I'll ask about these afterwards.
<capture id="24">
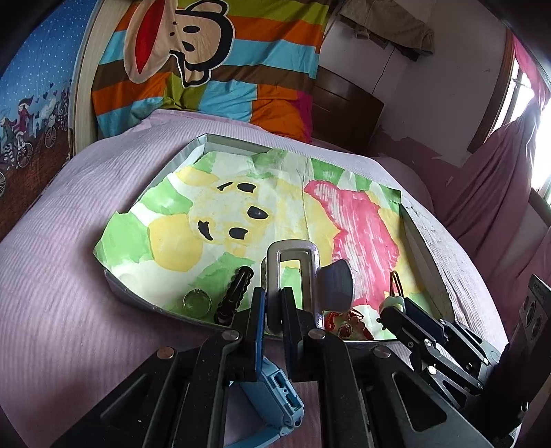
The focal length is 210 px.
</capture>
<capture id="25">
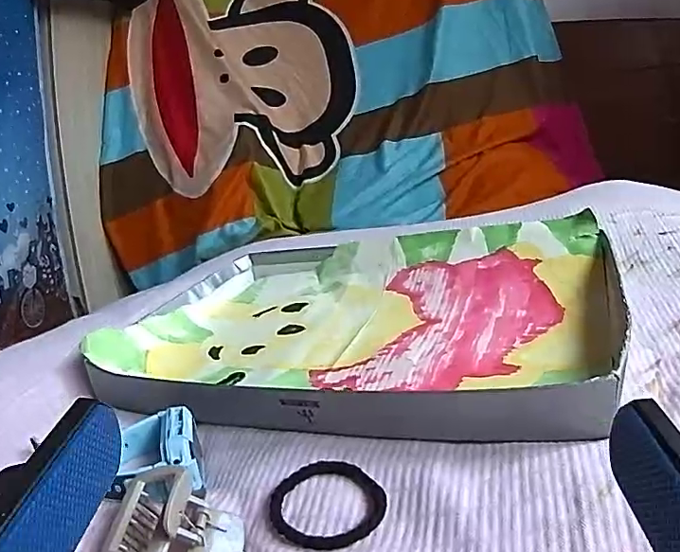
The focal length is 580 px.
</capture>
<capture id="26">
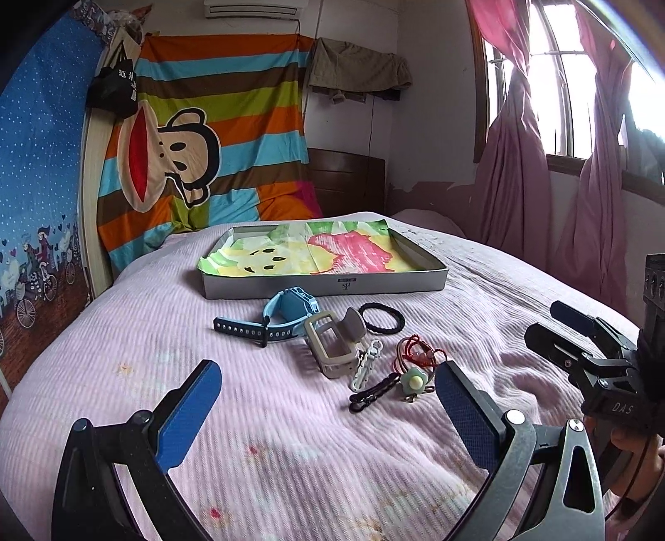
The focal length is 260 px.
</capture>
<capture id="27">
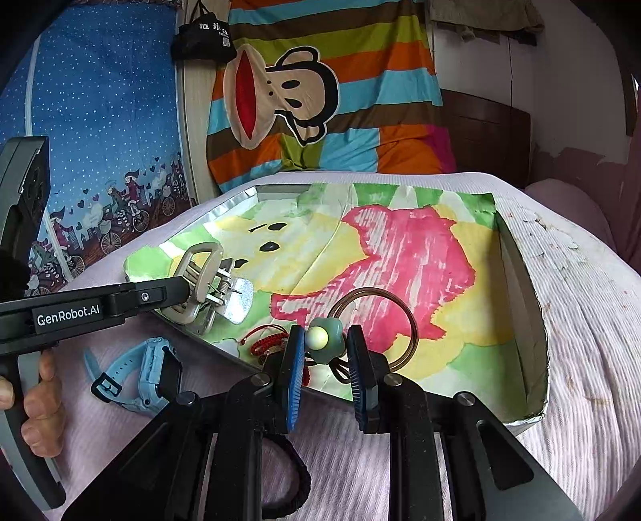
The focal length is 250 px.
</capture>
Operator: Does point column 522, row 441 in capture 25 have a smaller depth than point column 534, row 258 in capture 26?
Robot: yes
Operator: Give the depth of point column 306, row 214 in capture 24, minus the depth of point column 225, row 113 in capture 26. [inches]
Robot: -38.7 inches
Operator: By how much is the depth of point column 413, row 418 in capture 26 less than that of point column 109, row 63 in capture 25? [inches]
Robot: 52.5 inches
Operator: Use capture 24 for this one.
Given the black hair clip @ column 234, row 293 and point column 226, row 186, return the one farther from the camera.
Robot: point column 226, row 186
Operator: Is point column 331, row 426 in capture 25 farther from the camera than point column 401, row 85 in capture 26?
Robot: no
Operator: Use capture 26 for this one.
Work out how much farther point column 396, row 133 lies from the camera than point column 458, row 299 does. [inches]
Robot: ~53.8 inches
